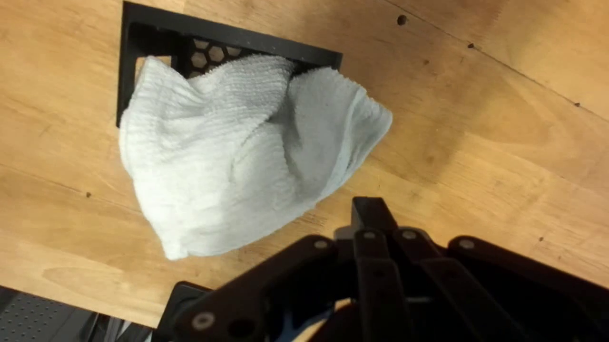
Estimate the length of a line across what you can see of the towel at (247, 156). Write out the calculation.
True size ~ 15.5 cm
Opposite edges: (121, 158), (367, 155)
Apparent size = sqrt((367 - 121)**2 + (158 - 155)**2) = 246 px
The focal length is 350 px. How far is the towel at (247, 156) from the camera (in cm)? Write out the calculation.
Distance = focal length * true size / apparent size = 350 * 15.5 / 246 = 22.1 cm
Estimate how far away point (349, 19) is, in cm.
33.7
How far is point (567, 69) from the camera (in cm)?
36.8
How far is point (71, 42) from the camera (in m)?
0.325
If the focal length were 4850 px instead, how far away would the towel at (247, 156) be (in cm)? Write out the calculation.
Distance = focal length * true size / apparent size = 4850 * 15.5 / 246 = 305.6 cm
